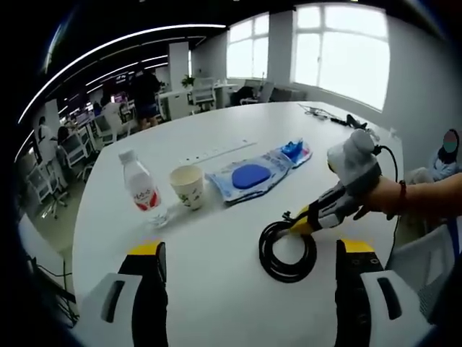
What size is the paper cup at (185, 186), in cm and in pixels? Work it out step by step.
Physical span ≈ 8.6 cm
Edge pixels: (185, 205), (187, 164)
Span in pixels = √((187 - 185)² + (205 - 164)²) = 41 px
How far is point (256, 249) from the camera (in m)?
0.25
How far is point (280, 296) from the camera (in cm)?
18.4
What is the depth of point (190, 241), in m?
0.26
